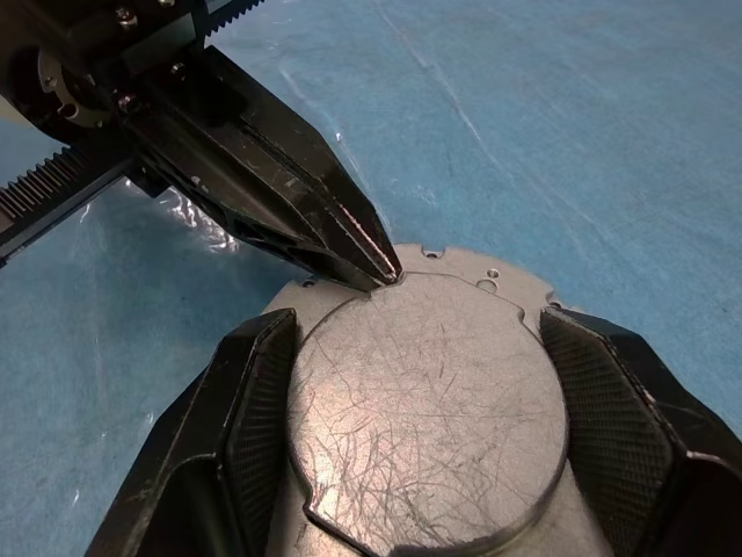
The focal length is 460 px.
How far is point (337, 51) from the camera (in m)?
0.23
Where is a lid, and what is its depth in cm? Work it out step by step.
Pixel: (423, 400)
Opposite edges: (293, 450), (556, 376)
Size in the image = sqrt((556 - 293)^2 + (450 - 376)^2) = 273 px
True size ≈ 5.0 cm
Depth = focal length * true size / size in the image = 460 * 5.0 / 273 = 8.4 cm
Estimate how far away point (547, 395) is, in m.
0.08
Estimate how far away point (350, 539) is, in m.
0.07
